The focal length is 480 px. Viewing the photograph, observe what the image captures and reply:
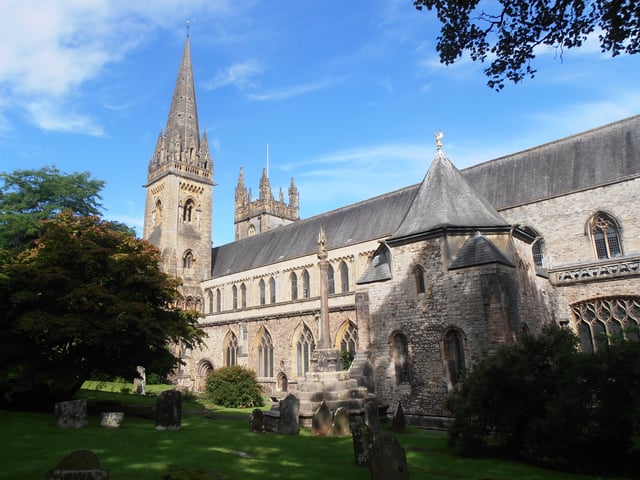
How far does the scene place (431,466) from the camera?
9.96 metres

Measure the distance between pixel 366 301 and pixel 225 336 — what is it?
1926 cm

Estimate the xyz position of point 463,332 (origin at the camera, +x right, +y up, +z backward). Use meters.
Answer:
(5.05, -3.26, -16.89)

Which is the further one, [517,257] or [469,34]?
[517,257]

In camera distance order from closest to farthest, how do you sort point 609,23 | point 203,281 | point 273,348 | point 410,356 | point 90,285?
point 609,23 < point 90,285 < point 410,356 < point 273,348 < point 203,281

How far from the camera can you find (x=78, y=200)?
3117cm

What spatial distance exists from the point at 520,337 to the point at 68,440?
35.8ft

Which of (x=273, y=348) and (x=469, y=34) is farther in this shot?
(x=273, y=348)

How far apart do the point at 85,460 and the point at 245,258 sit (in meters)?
34.4

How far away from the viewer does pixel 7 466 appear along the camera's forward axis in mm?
8039

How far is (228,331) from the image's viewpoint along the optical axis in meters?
36.2

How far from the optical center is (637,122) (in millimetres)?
23547

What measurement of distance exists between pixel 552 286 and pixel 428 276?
717 centimetres

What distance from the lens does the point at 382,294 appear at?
1961cm

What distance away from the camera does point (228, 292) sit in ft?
130

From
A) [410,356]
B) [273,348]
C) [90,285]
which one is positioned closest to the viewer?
[90,285]

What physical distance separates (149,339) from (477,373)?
33.5 feet

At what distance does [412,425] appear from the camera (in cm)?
1720

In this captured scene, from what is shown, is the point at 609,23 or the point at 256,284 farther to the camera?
the point at 256,284

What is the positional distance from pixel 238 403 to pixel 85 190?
1734cm

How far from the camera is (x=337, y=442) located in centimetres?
1255

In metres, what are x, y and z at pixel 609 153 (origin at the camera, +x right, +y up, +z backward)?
(14.25, 4.26, -23.62)

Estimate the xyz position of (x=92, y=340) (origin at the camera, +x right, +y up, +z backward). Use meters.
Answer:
(-7.02, -3.10, -14.80)
